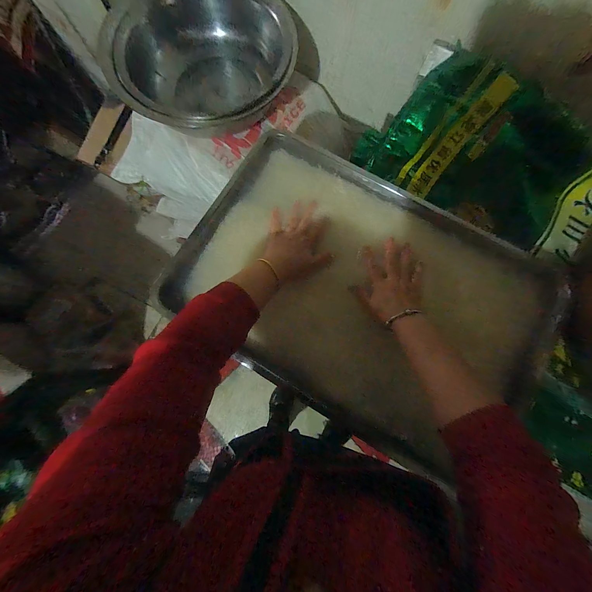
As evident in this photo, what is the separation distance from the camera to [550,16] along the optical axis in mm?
423

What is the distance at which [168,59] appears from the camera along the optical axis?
60.0 centimetres

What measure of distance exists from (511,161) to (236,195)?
1.655 feet

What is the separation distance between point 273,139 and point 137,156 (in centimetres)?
49.0

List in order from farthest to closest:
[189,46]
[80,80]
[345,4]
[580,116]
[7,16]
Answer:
[80,80] > [7,16] > [189,46] > [345,4] > [580,116]

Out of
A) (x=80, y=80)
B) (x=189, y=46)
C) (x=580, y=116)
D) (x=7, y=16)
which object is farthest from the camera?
(x=80, y=80)

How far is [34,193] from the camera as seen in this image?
5.022ft

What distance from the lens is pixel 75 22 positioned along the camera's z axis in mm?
953

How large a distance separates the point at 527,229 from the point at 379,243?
0.944 feet

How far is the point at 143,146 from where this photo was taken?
735mm

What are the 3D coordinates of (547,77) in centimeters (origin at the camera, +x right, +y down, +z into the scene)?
(41.8, -36.4, 45.7)

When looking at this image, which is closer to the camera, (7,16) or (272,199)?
(272,199)

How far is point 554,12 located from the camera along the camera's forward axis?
0.418m

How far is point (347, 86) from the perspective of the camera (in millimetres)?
649

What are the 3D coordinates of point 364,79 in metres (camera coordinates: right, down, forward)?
(0.154, -0.486, 0.617)

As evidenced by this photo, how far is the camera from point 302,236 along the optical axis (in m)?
0.472

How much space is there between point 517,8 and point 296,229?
0.494 meters

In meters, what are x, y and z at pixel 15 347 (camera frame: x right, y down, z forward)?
(-1.045, 0.192, 1.023)

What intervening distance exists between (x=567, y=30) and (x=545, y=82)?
0.209 ft

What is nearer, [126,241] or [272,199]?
[272,199]

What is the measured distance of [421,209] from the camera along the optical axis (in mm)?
477

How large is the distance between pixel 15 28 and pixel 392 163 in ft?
5.227

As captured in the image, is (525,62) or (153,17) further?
(153,17)
